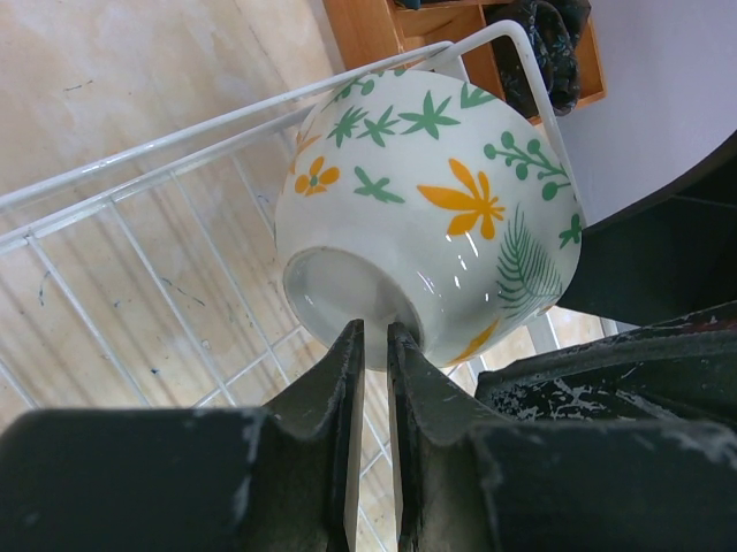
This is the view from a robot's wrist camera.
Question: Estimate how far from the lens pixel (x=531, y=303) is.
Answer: approx. 14.6 cm

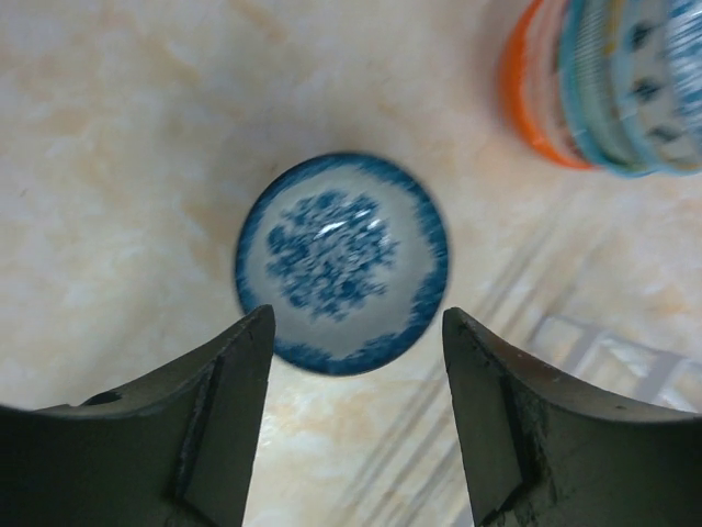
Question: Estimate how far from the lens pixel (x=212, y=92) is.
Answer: approx. 24.0 cm

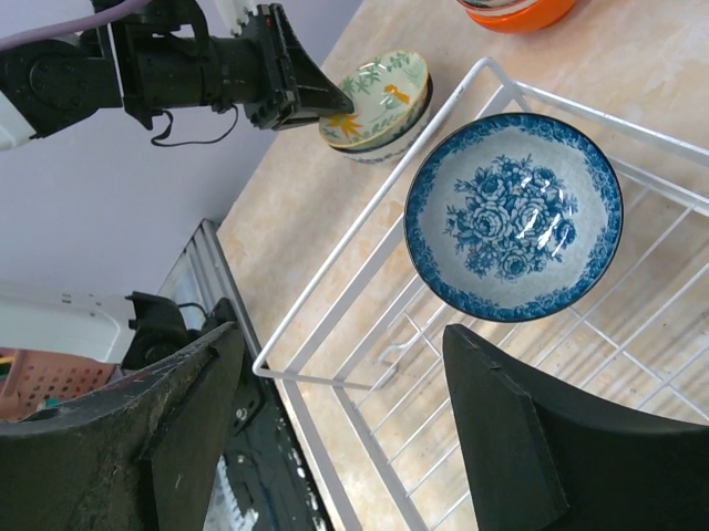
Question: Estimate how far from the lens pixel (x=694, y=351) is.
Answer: approx. 24.9 cm

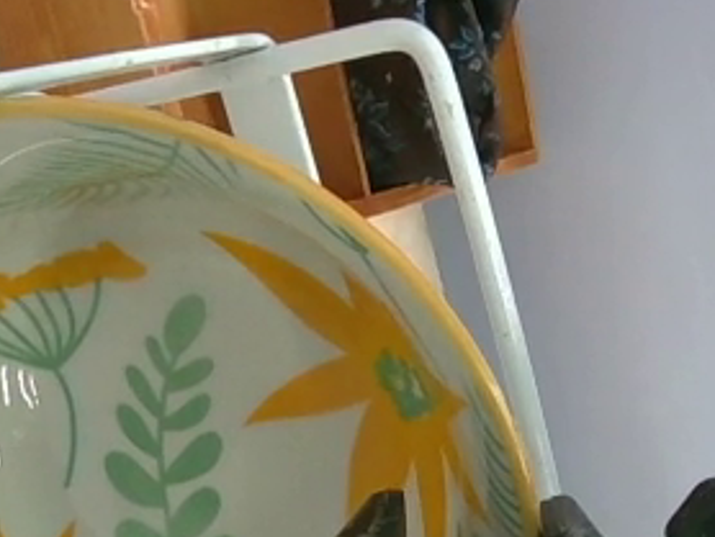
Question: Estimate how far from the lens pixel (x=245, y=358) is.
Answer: approx. 17.4 cm

